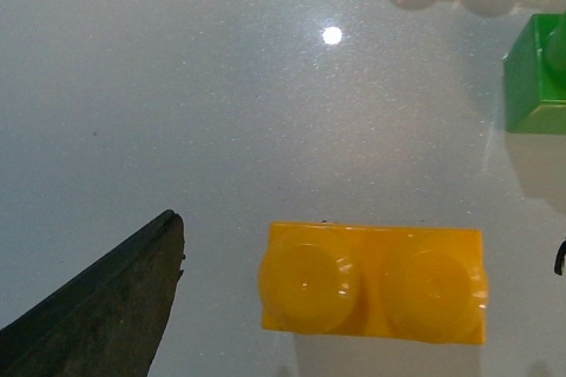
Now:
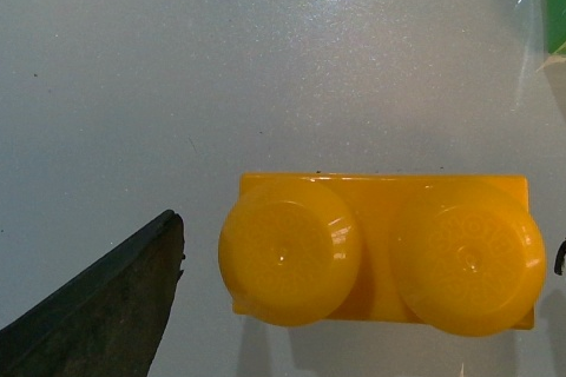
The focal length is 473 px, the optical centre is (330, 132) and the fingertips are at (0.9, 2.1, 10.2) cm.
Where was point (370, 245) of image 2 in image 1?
[366, 278]
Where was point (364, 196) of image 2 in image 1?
[362, 241]
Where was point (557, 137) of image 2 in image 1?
[514, 198]
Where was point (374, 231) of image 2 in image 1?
[369, 267]
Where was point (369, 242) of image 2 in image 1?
[365, 275]
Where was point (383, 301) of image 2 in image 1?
[374, 318]
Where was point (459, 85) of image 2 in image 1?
[437, 154]
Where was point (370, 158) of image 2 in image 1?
[366, 211]
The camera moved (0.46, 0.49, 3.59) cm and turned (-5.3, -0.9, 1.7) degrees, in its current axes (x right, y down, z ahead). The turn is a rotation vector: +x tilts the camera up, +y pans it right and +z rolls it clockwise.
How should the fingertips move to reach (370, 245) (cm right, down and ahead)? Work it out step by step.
Same point in image 1: (366, 278)
Lens distortion: small, but there's too little parallax to triangulate reliably
Depth ~ 9.2 cm
Right of the camera = (x - centre x) * depth / focal length = (370 - 330) * 9.2 / 473 = 0.8 cm
Down from the camera = (y - centre y) * depth / focal length = (245 - 132) * 9.2 / 473 = 2.2 cm
Offset = (right, down, depth) - fingertips = (0.8, 2.2, 9.2) - (0.9, 2.1, 10.2) = (-0.1, 0.1, -1.0) cm
Between the fingers? yes
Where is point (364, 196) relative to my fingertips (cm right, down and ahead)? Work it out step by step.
Same point in image 1: (362, 241)
Lens distortion: small
Corrected for the turn = (362, 241) rotated by (5.3, 0.9, -1.7) degrees = (371, 195)
Disparity in x = 371 - 364 = 7 px, too small to triangulate
Depth ~ 9.4 cm
Right of the camera = (x - centre x) * depth / focal length = (364 - 330) * 9.4 / 473 = 0.7 cm
Down from the camera = (y - centre y) * depth / focal length = (196 - 132) * 9.4 / 473 = 1.3 cm
Offset = (right, down, depth) - fingertips = (0.7, 1.3, 9.4) - (0.9, 2.1, 10.2) = (-0.2, -0.8, -0.8) cm
Between the fingers? maybe
